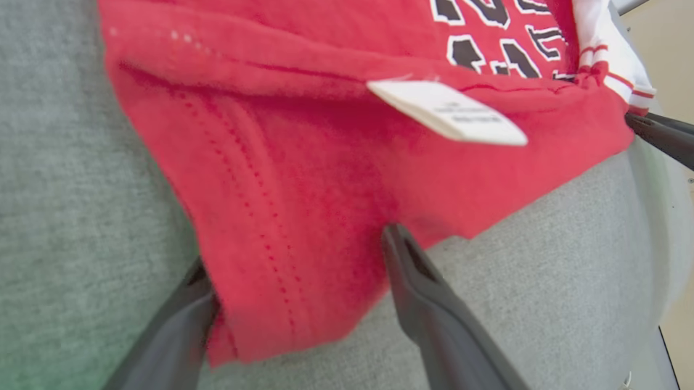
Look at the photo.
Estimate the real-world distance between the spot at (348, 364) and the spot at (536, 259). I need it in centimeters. 12.7 centimeters
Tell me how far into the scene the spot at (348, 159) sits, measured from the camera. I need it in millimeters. Approximately 112 millimeters.
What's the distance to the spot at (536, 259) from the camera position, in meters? The depth is 0.188 meters.
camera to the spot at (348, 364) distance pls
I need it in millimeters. It's 106 millimeters away.
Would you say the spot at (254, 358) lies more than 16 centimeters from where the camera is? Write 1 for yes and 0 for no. 0
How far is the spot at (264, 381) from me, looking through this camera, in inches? Around 3.5 inches.
